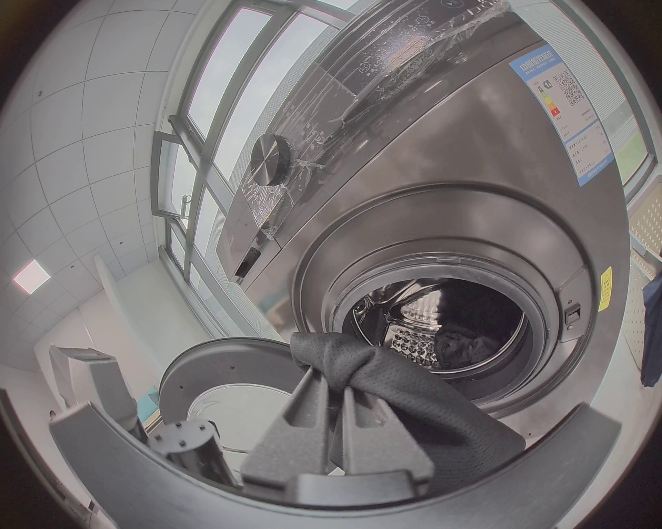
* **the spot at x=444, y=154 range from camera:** 4 in.
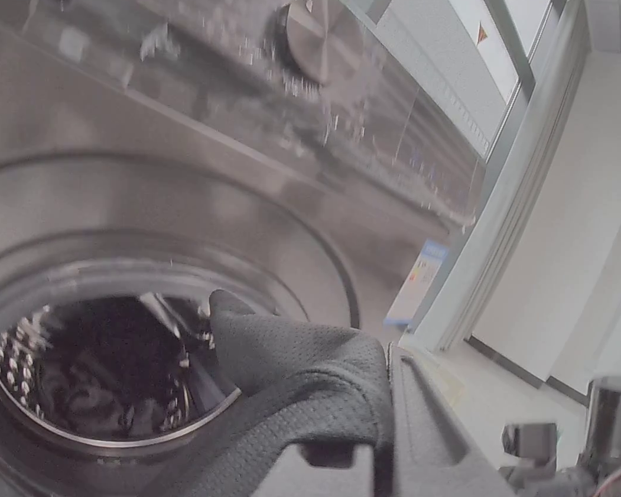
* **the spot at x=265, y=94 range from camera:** 6 in.
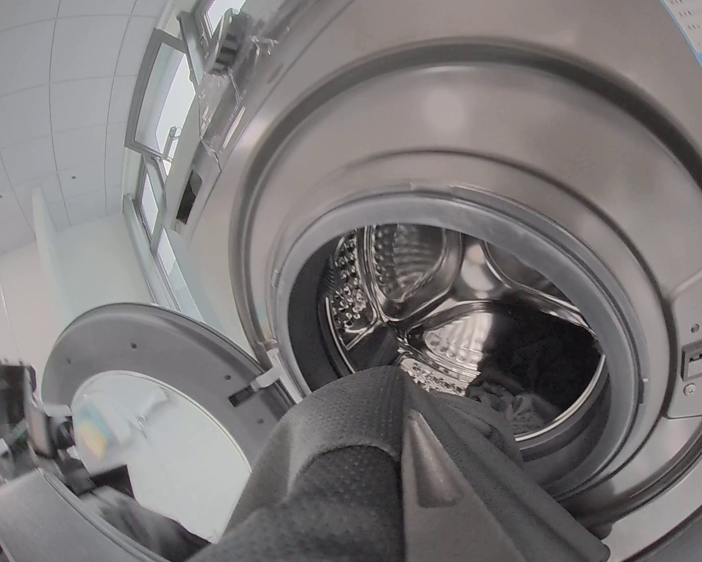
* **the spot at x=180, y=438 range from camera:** 10 in.
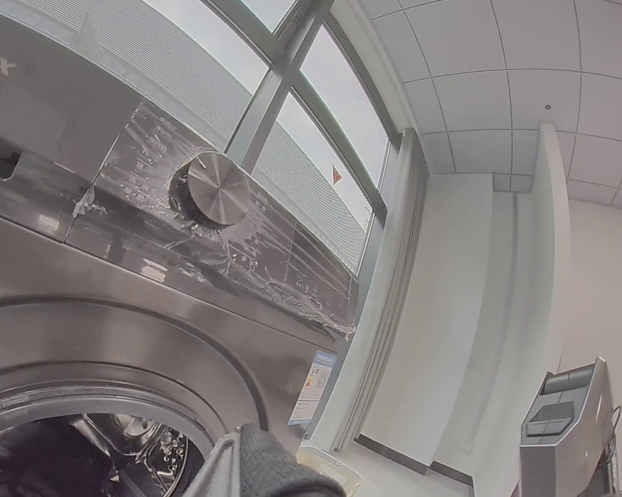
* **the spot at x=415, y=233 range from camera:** 98 in.
